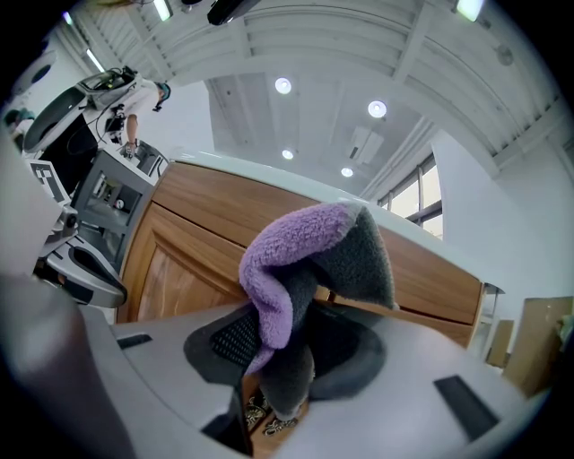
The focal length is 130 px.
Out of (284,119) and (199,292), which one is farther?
(284,119)

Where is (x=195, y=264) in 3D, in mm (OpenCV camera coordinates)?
(-102, 35, 131)

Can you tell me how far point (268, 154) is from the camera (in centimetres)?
589.2

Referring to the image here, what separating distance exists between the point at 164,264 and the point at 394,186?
625.6 centimetres

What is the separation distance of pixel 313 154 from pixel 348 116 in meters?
2.168

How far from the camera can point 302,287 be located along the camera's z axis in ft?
0.291

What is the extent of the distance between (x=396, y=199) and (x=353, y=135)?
104.66 inches

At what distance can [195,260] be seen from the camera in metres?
0.131

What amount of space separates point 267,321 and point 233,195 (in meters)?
0.128

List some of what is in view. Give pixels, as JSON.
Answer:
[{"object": "cloth", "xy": [295, 261]}]

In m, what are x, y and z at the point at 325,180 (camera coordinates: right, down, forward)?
(1.839, -2.524, 6.233)

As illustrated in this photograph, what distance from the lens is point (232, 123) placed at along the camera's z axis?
15.219 ft

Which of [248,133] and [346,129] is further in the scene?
[248,133]

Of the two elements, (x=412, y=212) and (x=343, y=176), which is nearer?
(x=412, y=212)

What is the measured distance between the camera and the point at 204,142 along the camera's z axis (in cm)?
327.9

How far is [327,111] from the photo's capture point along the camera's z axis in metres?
3.322

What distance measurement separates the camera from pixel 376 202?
17.767 feet

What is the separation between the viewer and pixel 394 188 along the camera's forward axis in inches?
167.46
